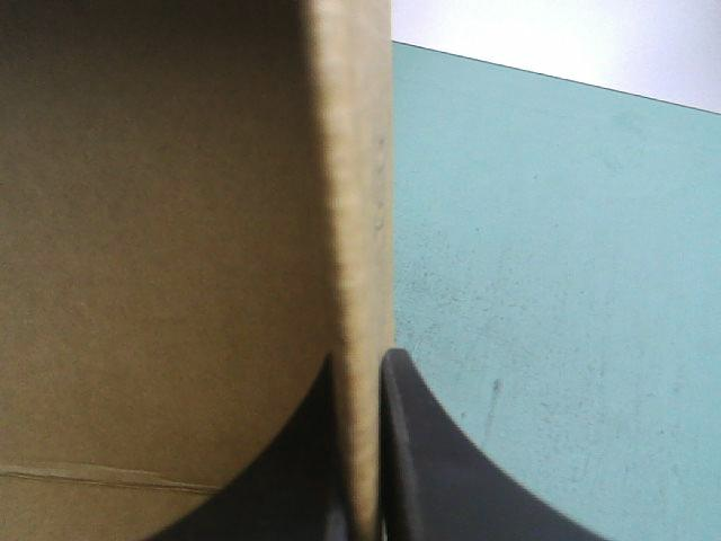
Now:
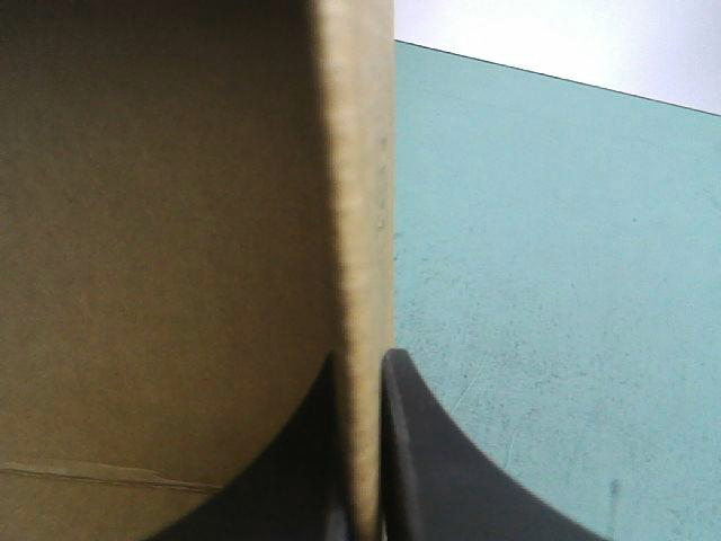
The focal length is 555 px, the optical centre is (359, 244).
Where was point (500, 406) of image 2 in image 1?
[408, 322]
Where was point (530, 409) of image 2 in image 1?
[432, 325]
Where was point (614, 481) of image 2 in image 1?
[496, 381]
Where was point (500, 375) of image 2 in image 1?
[410, 299]
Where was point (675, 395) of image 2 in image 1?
[555, 316]
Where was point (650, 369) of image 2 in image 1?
[536, 295]
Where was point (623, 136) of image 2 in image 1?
[535, 109]
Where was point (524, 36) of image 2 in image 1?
[456, 24]
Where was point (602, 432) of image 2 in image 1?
[490, 343]
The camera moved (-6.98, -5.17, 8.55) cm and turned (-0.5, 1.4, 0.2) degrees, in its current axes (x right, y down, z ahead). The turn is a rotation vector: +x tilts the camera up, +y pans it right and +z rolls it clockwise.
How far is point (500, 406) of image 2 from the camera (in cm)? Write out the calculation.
Same point in image 1: (408, 322)
Lens distortion: small
With the camera's turn undone = (408, 322) rotated by (0.5, -1.4, -0.2) degrees = (395, 317)
Disparity in x = 395 − 500 = -105 px
Pixels from centre = 395 − 359 = 36 px
Depth = (focal length × move right − pixels from centre × move ahead) / disparity = (555 × (-6.98) − 36 × 8.55) / (-105) = (-3873.9 − 307.8) / (-105) = -4181.7 / (-105) = 39.8 cm
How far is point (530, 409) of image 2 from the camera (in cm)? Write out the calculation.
Same point in image 1: (432, 325)
Lens distortion: small
With the camera's turn undone = (432, 325) rotated by (0.5, -1.4, -0.2) degrees = (418, 320)
Disparity in x = 418 − 530 = -112 px
Pixels from centre = 418 − 359 = 59 px
Depth = (focal length × move right − pixels from centre × move ahead) / disparity = (555 × (-6.98) − 59 × 8.55) / (-112) = (-3873.9 − 504.45) / (-112) = -4378.35 / (-112) = 39.1 cm
